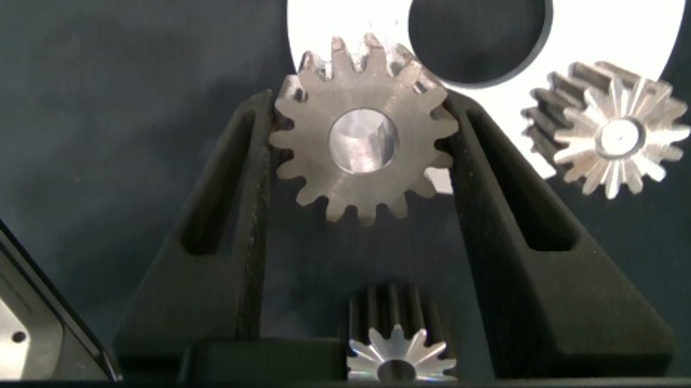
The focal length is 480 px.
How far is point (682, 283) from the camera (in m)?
0.204
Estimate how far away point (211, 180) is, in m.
0.090
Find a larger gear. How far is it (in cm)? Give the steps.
Position in the image: (358, 104)
Edges: (354, 206), (376, 41)
Size in pixels = √((376 − 354)² + (206 − 41)²) = 166 px
Real size ≈ 3.8 cm
Distance from the camera = focal length × real size / size in pixels = 480 × 3.8 / 166 = 11.0 cm
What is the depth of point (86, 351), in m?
0.319
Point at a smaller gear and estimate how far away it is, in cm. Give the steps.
Position in the image: (604, 133)
Edges: (555, 73), (664, 176)
Size in pixels = √((664 − 555)² + (176 − 73)²) = 150 px
Real size ≈ 4.7 cm
Distance from the camera = focal length × real size / size in pixels = 480 × 4.7 / 150 = 15.0 cm
